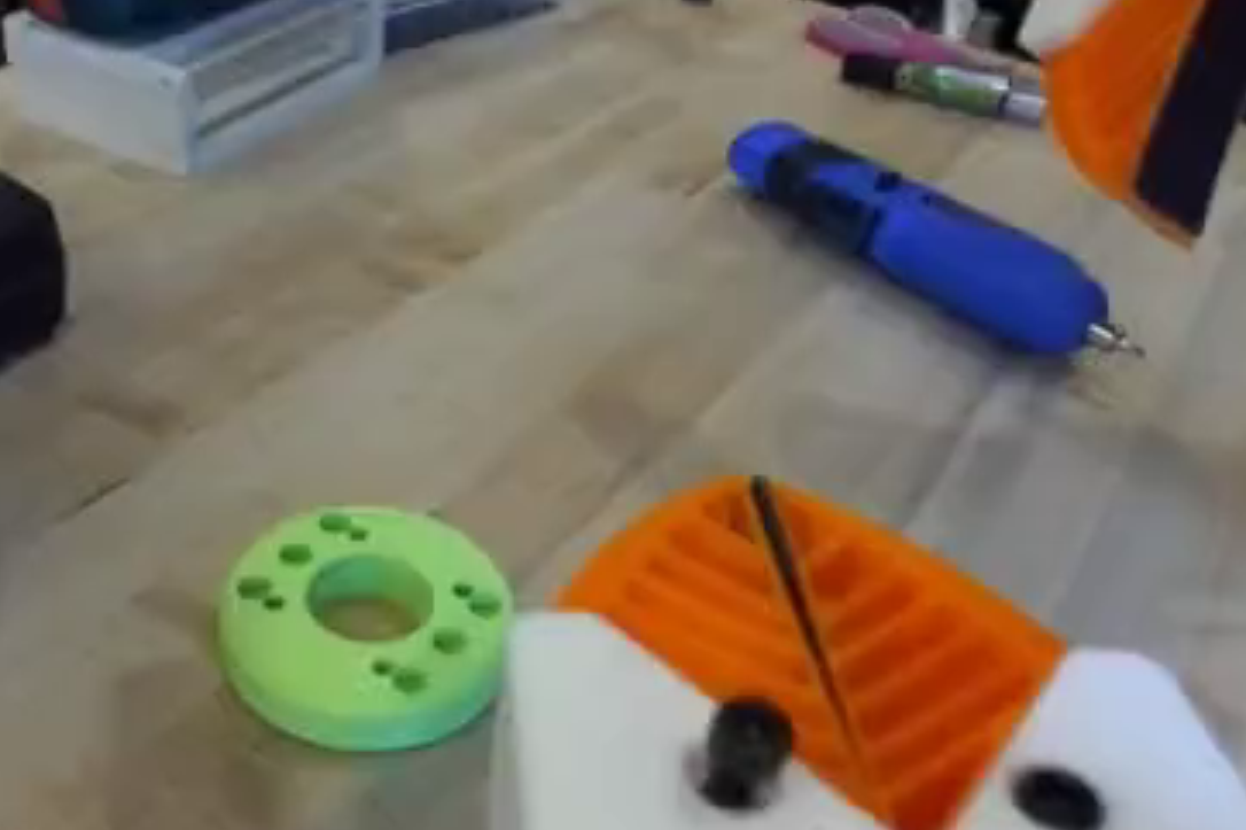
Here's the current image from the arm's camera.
- width of the screwdriver: 4.2 cm
- the screwdriver length: 21.6 cm
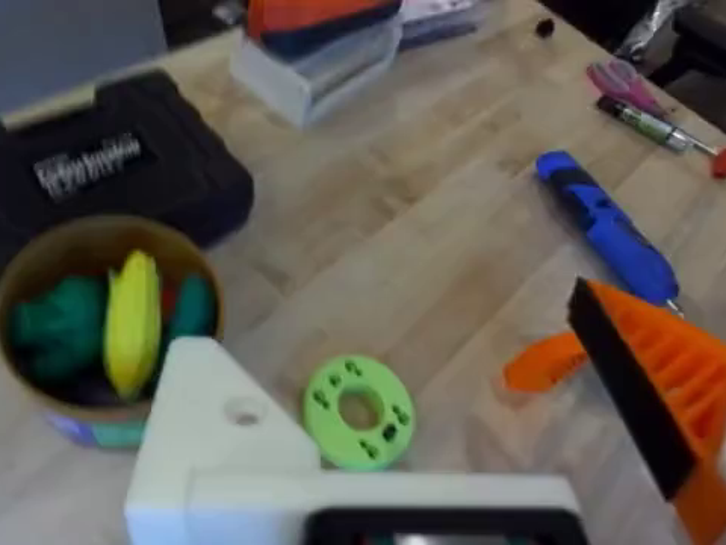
- width of the blue screwdriver: 4.6 cm
- the blue screwdriver length: 22.0 cm
